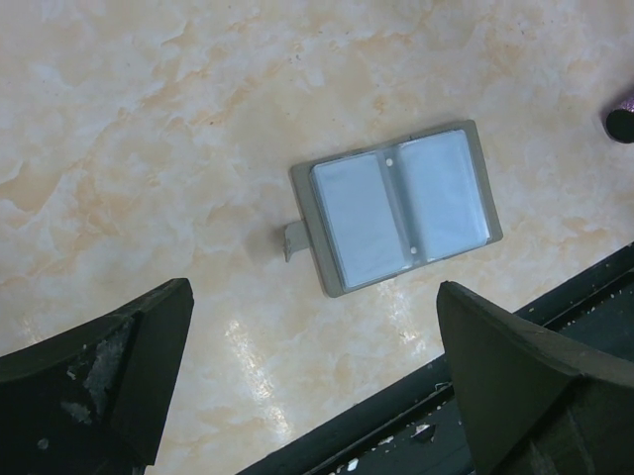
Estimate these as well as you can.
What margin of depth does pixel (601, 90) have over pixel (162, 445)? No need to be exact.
0.11 m

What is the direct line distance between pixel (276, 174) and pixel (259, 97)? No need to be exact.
0.06 m

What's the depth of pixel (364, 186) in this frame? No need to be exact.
0.33 m

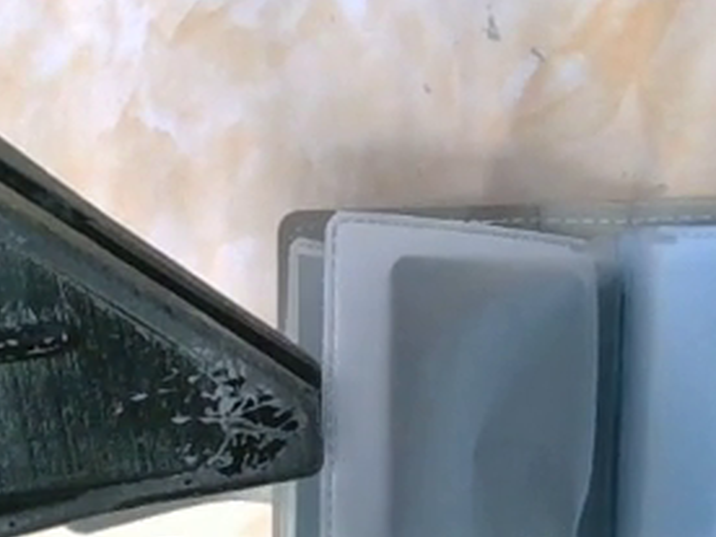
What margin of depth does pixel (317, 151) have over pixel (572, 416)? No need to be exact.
0.07 m

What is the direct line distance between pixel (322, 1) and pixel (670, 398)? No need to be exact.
0.12 m

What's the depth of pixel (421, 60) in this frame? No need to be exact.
0.23 m

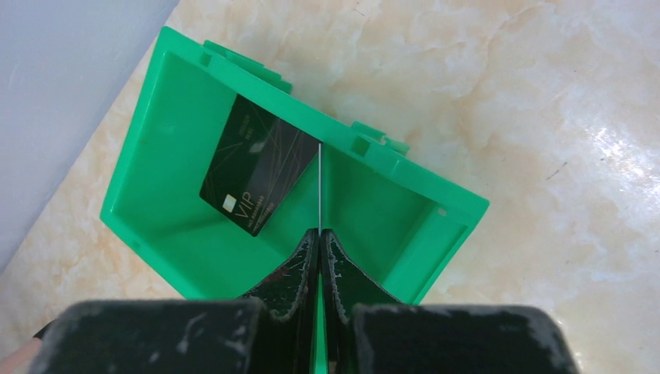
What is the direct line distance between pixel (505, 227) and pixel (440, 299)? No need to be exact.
0.06 m

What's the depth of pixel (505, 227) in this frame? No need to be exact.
0.19 m

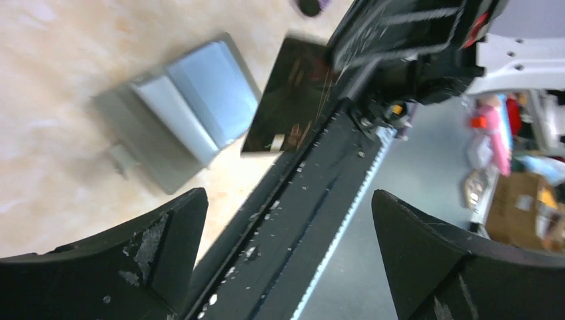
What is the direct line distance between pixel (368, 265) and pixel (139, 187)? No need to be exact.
0.37 m

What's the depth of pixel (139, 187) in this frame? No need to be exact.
0.27 m

